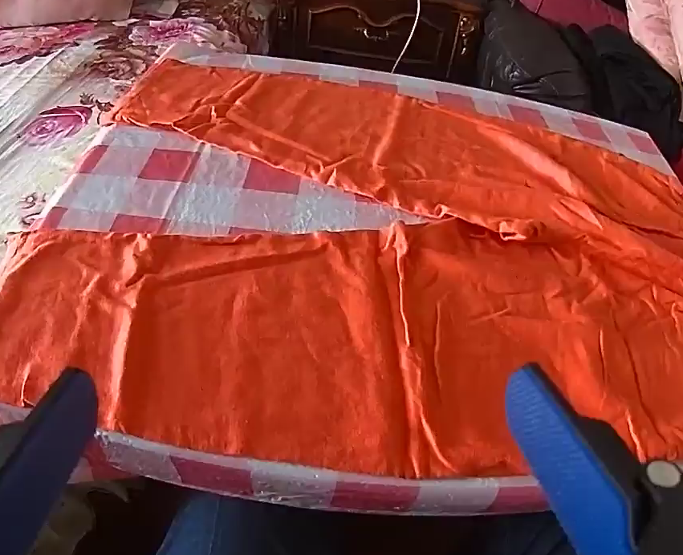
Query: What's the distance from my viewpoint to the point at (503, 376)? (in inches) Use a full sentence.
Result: From the viewpoint of this photo, the point at (503, 376) is 14.7 inches away.
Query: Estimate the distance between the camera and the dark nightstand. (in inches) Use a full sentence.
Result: In this image, the depth of the dark nightstand is roughly 45.5 inches.
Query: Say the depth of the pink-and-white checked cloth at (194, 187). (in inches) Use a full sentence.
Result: Relative to the camera, the pink-and-white checked cloth at (194, 187) sits at a depth of 18.7 inches.
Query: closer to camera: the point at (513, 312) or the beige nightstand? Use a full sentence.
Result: I can't spot any beige nightstand.
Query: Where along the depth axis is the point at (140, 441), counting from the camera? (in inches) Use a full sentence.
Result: From the lens, the point at (140, 441) is about 12.0 inches away.
